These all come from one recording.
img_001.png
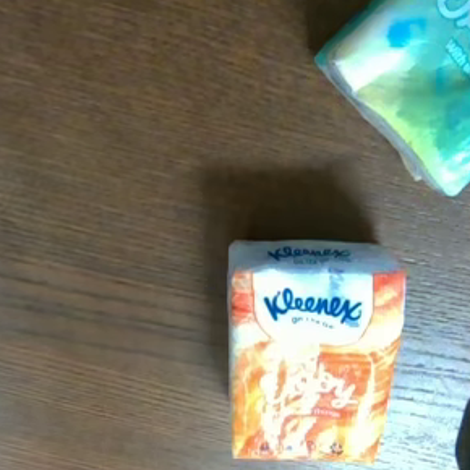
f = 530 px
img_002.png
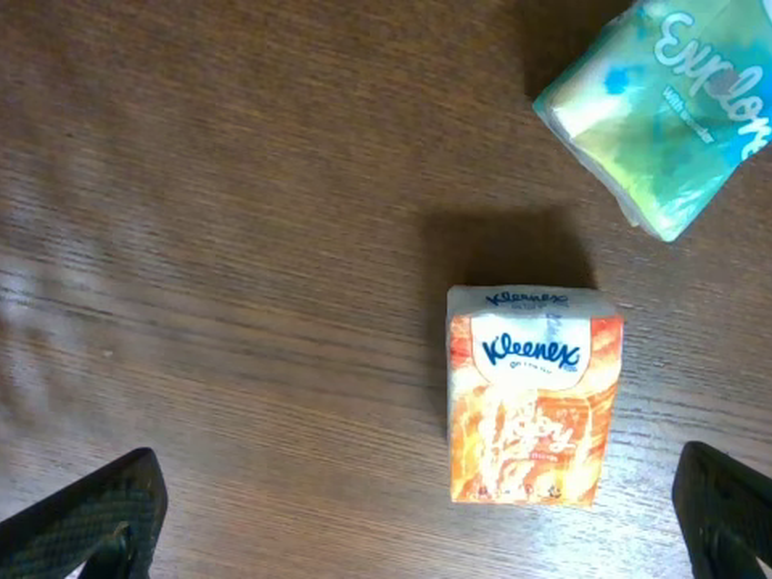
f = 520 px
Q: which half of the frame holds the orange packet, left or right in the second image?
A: Right.
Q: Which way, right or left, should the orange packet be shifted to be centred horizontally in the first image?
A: Left.
